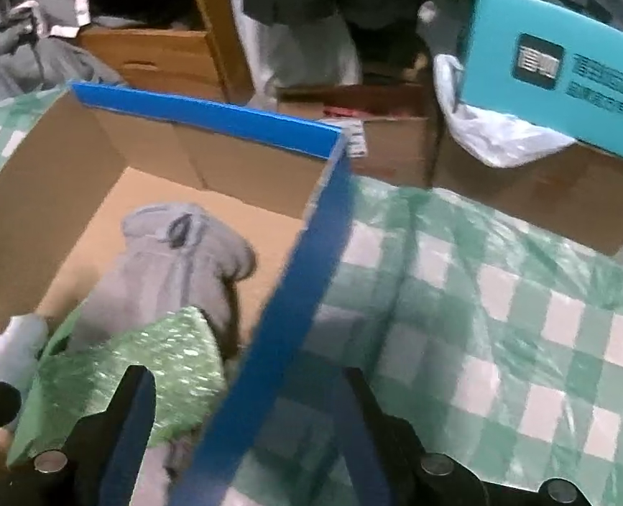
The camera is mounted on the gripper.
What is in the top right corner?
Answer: A teal box
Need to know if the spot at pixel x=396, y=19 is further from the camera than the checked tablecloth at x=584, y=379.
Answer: Yes
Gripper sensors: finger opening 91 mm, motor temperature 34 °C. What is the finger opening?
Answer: The finger opening is 91 mm.
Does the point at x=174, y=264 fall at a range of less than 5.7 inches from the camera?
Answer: No
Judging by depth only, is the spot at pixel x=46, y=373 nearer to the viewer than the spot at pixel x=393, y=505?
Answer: No
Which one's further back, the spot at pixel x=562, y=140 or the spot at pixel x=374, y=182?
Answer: The spot at pixel x=562, y=140
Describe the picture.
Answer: A robot gripper is over a table with a checked cover, beside an open blue-edged cardboard box holding grey fabric and a shiny green item, with other boxes behind.
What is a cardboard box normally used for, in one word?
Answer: Storage
